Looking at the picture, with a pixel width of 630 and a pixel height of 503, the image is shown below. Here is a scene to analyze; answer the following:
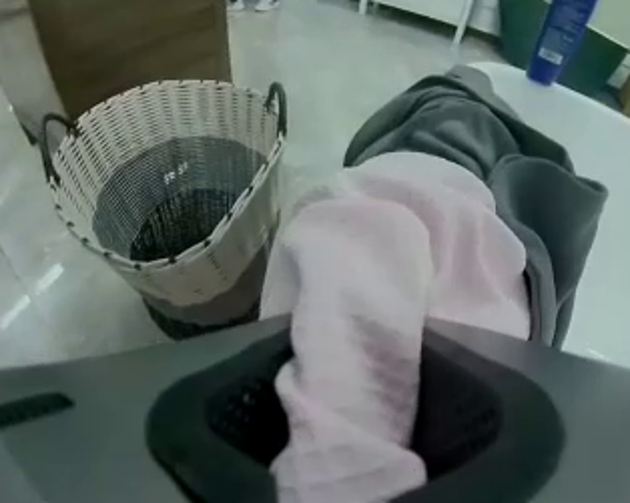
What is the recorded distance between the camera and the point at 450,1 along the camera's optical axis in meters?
1.741

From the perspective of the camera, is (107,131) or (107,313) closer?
(107,131)

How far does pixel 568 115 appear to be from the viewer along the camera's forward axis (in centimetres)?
32.2

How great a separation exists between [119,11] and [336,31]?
196.0 cm

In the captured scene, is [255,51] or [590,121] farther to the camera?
[255,51]

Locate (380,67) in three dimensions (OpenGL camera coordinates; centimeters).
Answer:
(36.7, 107.9, -153.0)

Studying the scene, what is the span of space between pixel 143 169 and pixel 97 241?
225 millimetres

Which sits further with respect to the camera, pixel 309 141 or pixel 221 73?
pixel 309 141

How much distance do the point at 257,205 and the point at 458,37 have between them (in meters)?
2.638

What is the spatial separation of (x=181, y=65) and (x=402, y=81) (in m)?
1.259

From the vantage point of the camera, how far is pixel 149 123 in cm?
58.4

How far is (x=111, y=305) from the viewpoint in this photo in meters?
0.723

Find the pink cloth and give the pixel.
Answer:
(396, 271)

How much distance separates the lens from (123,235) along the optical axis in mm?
603

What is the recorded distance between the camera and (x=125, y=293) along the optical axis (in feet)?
2.432

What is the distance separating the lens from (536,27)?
1424 millimetres

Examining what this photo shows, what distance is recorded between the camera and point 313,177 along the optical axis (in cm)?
99.1

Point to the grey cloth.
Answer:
(516, 159)

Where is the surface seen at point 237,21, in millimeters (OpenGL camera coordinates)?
(-669, 1725, -1898)

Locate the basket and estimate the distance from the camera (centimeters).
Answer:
[169, 191], 70.7 centimeters
